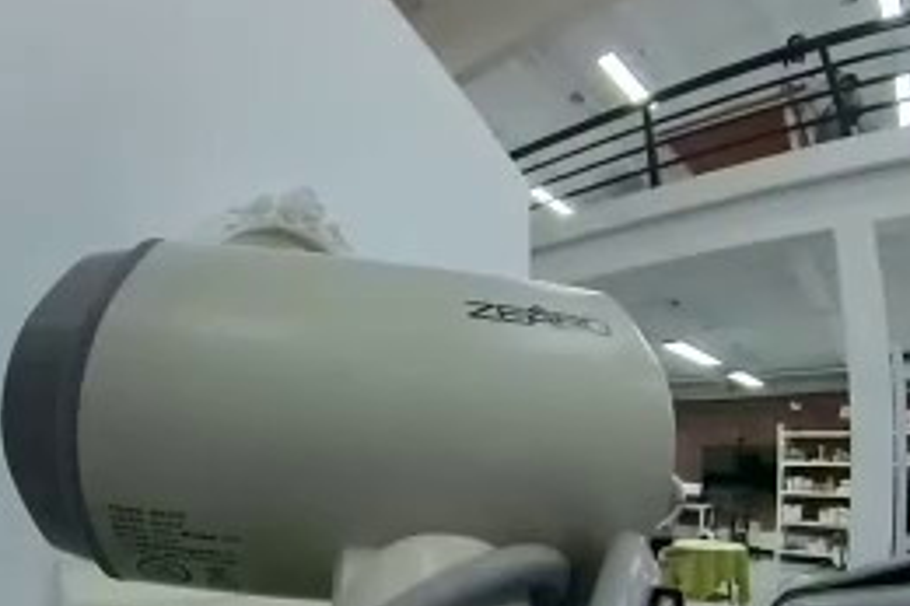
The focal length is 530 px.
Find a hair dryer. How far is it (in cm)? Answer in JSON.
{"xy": [351, 411], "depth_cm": 9.5}
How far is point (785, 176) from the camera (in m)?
2.546
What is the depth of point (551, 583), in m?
0.092
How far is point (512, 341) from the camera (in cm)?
10.0
